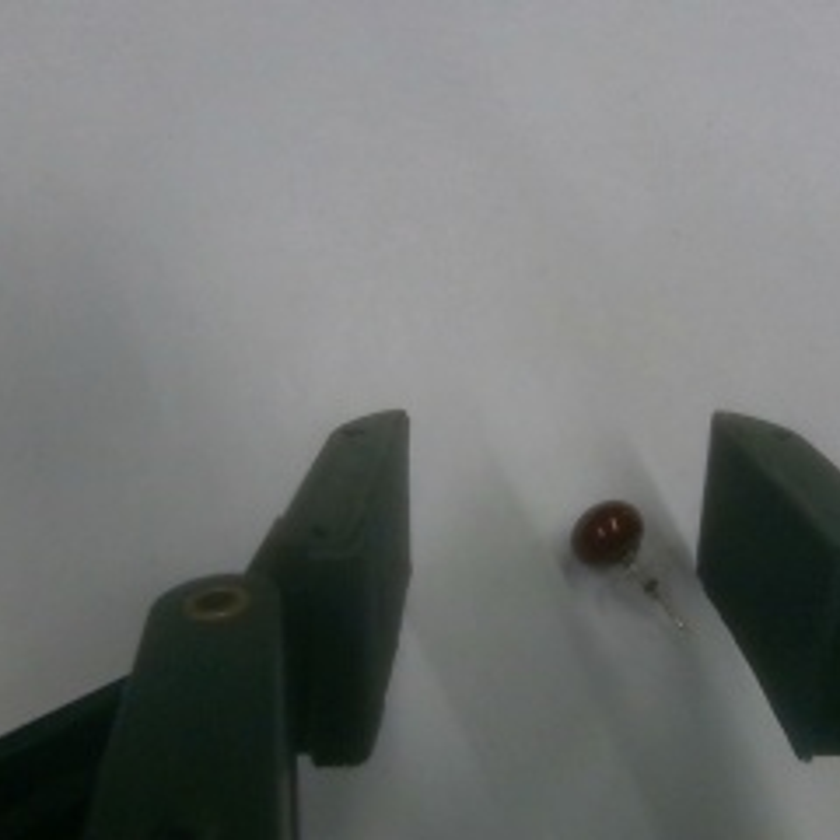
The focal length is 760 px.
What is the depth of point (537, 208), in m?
0.153
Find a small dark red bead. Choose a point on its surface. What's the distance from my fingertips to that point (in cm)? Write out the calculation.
Where the fingertips would meet: at (548, 464), depth ≈ 11.2 cm
Small dark red bead: at (610, 526), depth ≈ 11.4 cm
Ahead = object depth − fingertip depth = 11.4 − 11.2 = 0.2 cm
Right of the fingertips ≈ 0.9 cm
Down from the fingertips ≈ 0.9 cm
Distance = √(ahead² + right² + down²) = √(0.2² + 0.9² + 0.9²) = 1.3 cm
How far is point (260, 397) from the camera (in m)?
0.130
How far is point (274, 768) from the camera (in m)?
0.049
